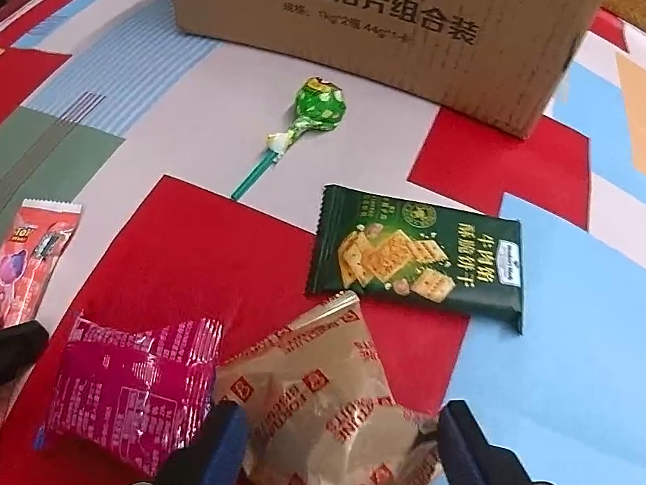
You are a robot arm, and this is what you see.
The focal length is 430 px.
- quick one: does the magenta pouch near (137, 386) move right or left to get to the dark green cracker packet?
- Right.
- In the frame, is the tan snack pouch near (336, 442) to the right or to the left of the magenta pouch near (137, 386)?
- Right.
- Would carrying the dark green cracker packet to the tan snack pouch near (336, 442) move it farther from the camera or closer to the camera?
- Closer.
